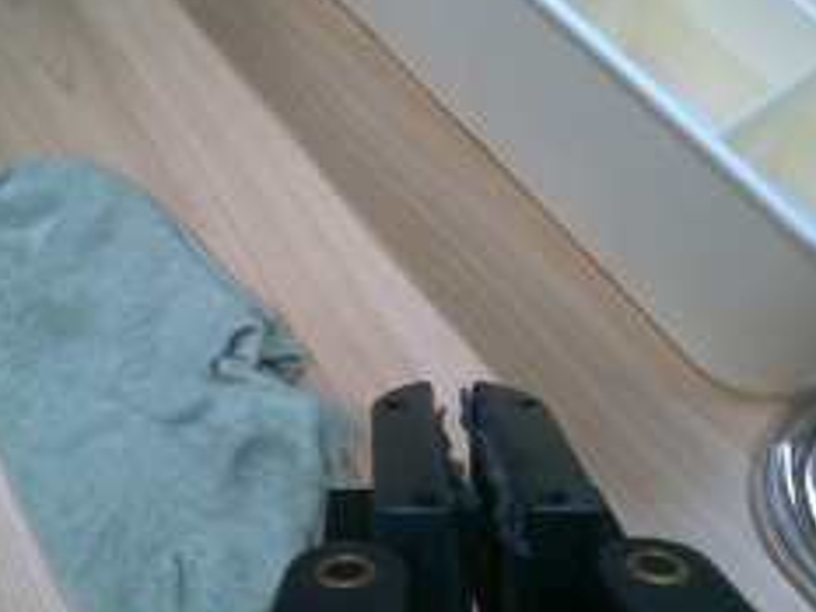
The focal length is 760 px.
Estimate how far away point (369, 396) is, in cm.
20.9
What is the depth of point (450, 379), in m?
0.21
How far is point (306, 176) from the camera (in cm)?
23.5
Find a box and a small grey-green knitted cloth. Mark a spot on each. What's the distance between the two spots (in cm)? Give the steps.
Box: pixel (814, 145), depth: about 20.1 cm
Small grey-green knitted cloth: pixel (127, 361), depth: about 21.5 cm
Gap across the image: about 19.5 cm
Depth gap = 21.5 - 20.1 = 1.4 cm
Distance = sqrt(gap across the image^2 + depth gap^2) = sqrt(19.5^2 + 1.4^2) = 19.6 cm
